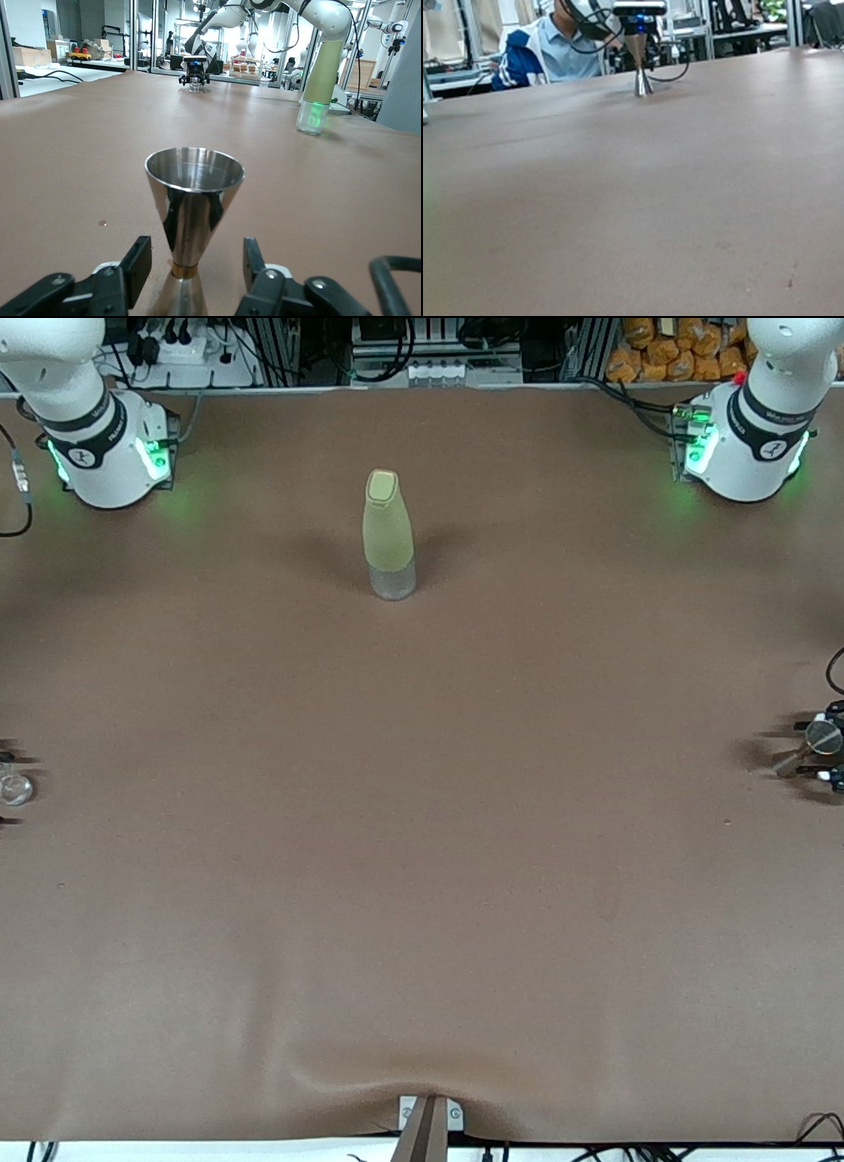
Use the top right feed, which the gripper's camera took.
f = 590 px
Input: What distance separates the point at <774, 167> from the point at <834, 134> (mm)?
Output: 125mm
Input: What's the depth of the point at <834, 134> in this frame (mm)?
Output: 615mm
Input: Give me the direct distance from the point at <481, 129> to the point at <701, 208>. Use mm.
Output: 711mm
Input: Q: distance between the point at <541, 269> and the point at <754, 188> (mm)?
Output: 190mm
Input: Can you tell how much farther the camera is from the point at <481, 129> than from the point at <701, 208> (mm)?
Output: 631mm
Input: How far from the camera would you say the point at <541, 269> is (mm)?
Output: 378mm
Input: Going by depth from the camera, is the point at <513, 168> the nearer one relative to the point at <774, 167>? (yes/no)
Output: no
Input: what depth is the point at <754, 188> at
Use mm.
Output: 475mm
